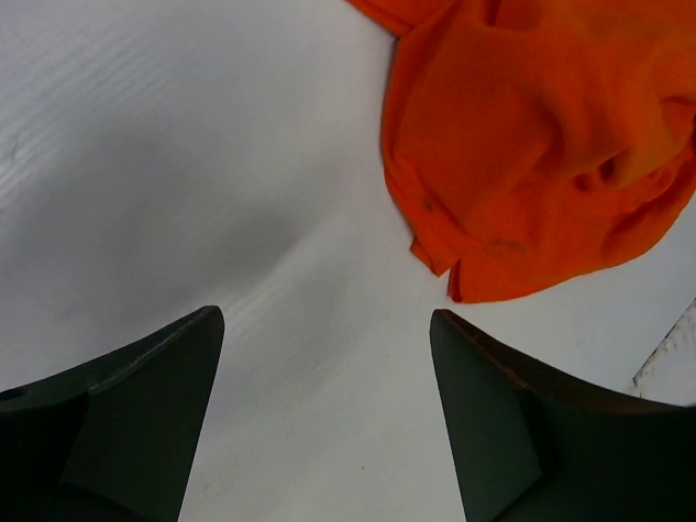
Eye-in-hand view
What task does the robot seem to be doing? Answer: Probably handling or picking up a cloth
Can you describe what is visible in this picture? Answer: A crumpled piece of bright orange fabric lies on a pale, whitish surface in the upper right. Two dark gripper fingers reach in from the lower left and lower right. Soft shadows fall across the surface.
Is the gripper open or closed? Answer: Open
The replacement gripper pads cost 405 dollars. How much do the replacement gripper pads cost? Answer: 405 dollars
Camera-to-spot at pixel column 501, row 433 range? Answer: approx. 8.7 cm
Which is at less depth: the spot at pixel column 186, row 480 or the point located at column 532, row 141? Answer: the spot at pixel column 186, row 480
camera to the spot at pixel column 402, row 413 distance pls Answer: approx. 25.9 cm
